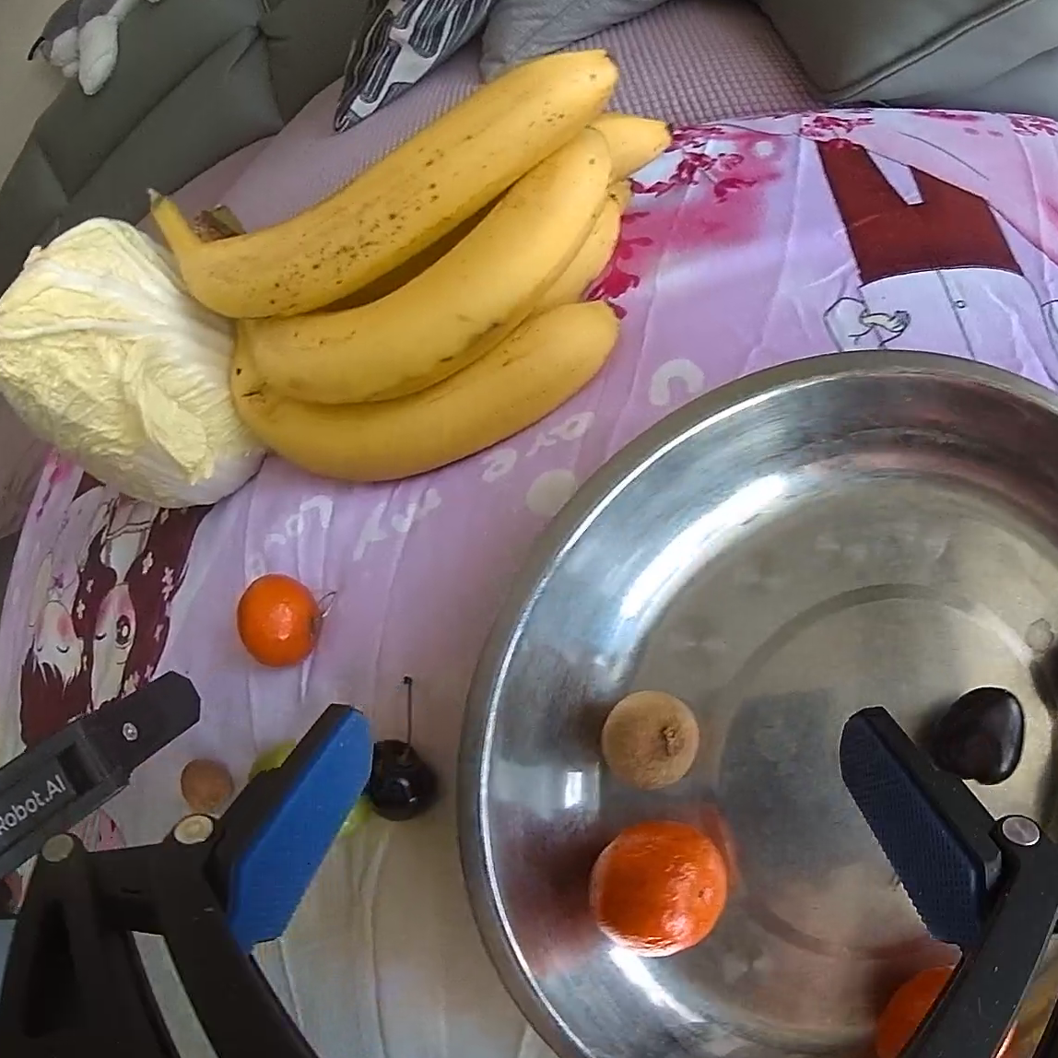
Give me the range from the camera to the dark plum at (x=977, y=739). Tell me briefly. About 117 mm from the camera.
Give me the range from the camera to the bowl at (x=833, y=535). Tell me briefly. About 164 mm from the camera.
Give me the range from the camera to the small brown fruit at (x=649, y=735). Tell me briefly. About 140 mm from the camera.
Exceeds 13 mm in width: the small brown fruit at (x=649, y=735)? yes
